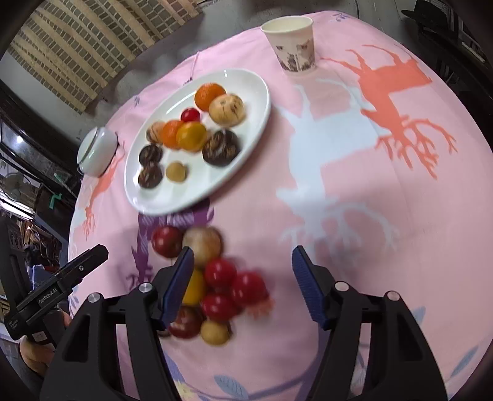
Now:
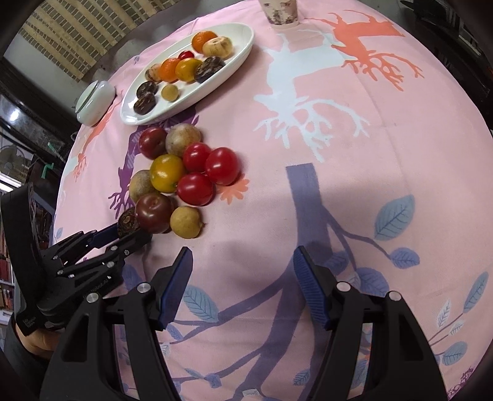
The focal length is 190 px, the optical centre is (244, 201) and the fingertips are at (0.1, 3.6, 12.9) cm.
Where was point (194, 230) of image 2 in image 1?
[223, 339]
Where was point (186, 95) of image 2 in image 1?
[198, 190]
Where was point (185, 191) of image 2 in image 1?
[211, 311]
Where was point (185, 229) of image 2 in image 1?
[214, 338]
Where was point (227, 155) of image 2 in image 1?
[253, 281]
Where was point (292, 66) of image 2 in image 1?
[318, 144]
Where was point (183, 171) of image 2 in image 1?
[206, 287]
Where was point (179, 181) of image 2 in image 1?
[203, 299]
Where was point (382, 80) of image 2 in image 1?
[418, 167]
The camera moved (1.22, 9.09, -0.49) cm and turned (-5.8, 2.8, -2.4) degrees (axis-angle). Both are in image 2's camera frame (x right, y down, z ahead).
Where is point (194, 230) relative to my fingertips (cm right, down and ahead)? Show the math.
Same point in image 1: (223, 339)
Lens distortion: too large to triangulate
Depth by eye ≈ 15.8 cm
Right of the camera = (x - centre x) * depth / focal length = (194 - 244) * 15.8 / 190 = -4.2 cm
Down from the camera = (y - centre y) * depth / focal length = (230 - 201) * 15.8 / 190 = 2.4 cm
From the fingertips = (right, down, depth) - fingertips = (-4.2, 2.4, 15.8) - (0.1, 3.6, 12.9) = (-4.3, -1.2, 2.9) cm
Between the fingers? no
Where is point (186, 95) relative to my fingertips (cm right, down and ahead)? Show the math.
Same point in image 1: (198, 190)
Lens distortion: too large to triangulate
Depth by eye ≈ 18.0 cm
Right of the camera ≈ -6.4 cm
Down from the camera ≈ -11.8 cm
From the fingertips = (right, down, depth) - fingertips = (-6.4, -11.8, 18.0) - (0.1, 3.6, 12.9) = (-6.5, -15.4, 5.1) cm
Between the fingers? no
